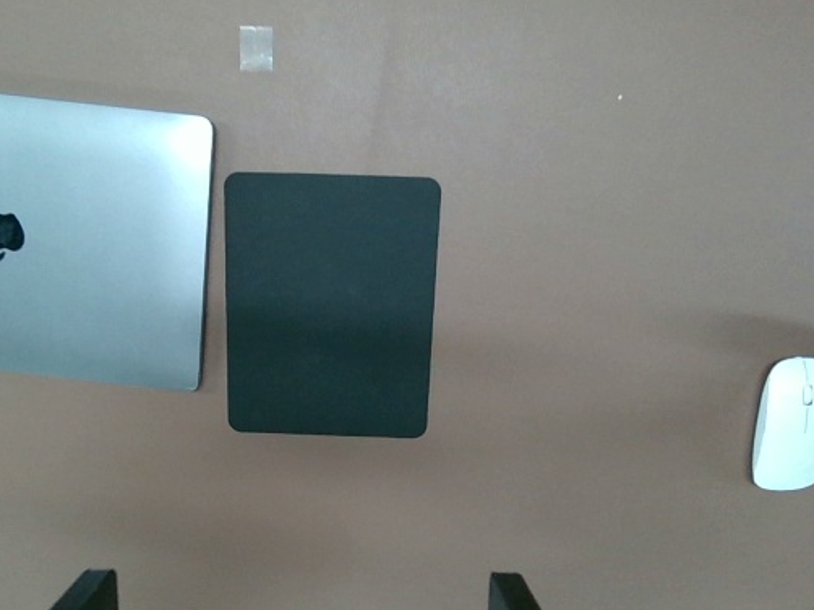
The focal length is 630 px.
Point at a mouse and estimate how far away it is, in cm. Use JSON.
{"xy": [801, 399], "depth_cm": 48.4}
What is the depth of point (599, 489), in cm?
52.5
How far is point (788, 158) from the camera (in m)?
0.458
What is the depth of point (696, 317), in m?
0.488
